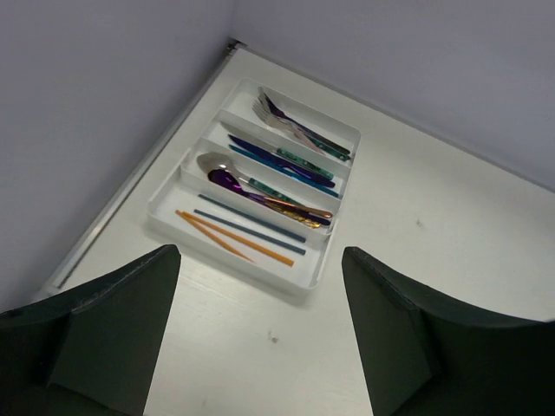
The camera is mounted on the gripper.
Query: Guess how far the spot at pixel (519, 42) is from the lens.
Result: ~58.8cm
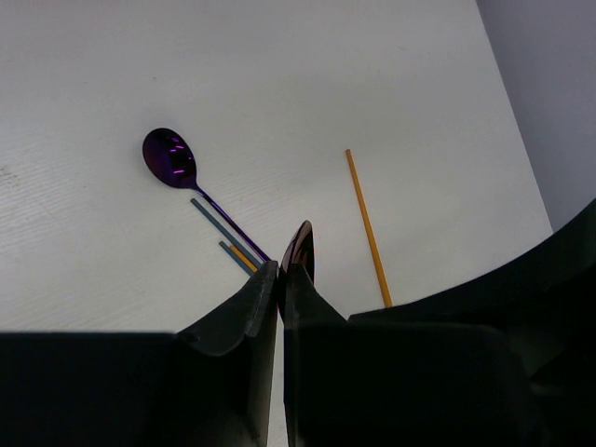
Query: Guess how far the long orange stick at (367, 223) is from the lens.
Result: ~39.6cm
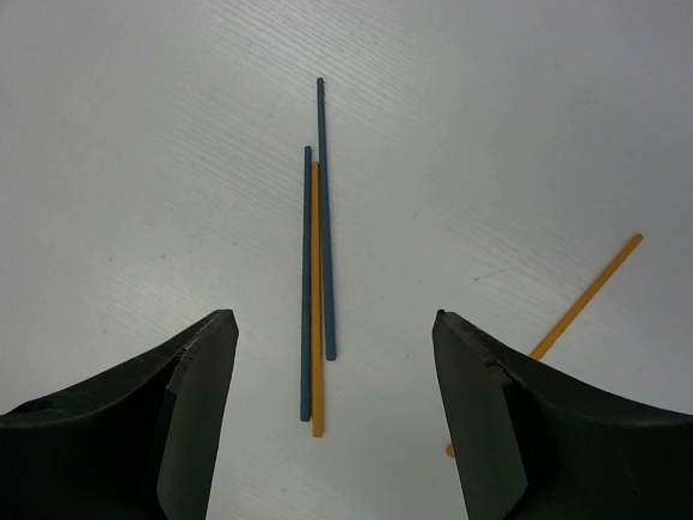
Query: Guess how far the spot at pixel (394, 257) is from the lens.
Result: ~31.0cm
